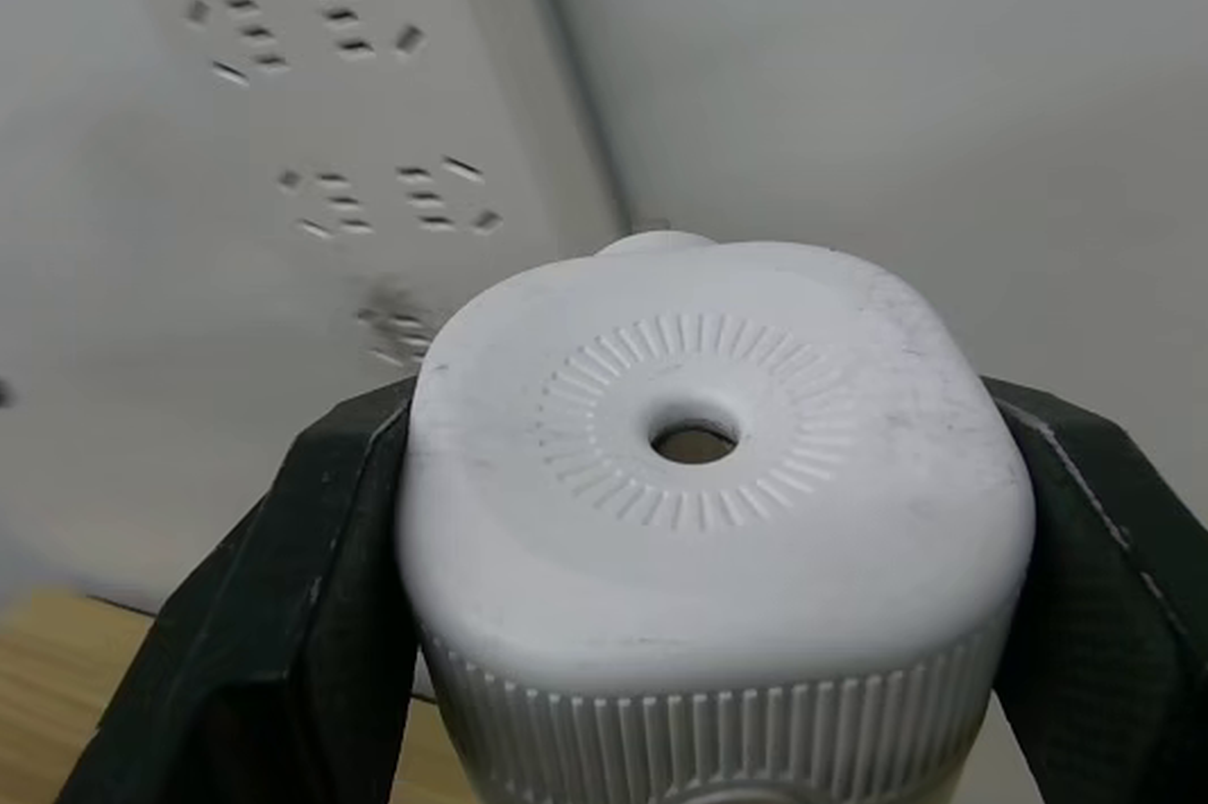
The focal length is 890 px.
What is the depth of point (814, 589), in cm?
6.6
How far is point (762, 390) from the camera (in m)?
0.09
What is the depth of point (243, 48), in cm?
20.4
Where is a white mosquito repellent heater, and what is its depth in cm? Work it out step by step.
Position in the image: (719, 512)
Edge pixels: (400, 542), (1030, 542)
Size in the image = 1030 − 400 = 630 px
Physical size ≈ 5.1 cm
Distance = focal length × physical size / size in the image = 890 × 5.1 / 630 = 7.2 cm
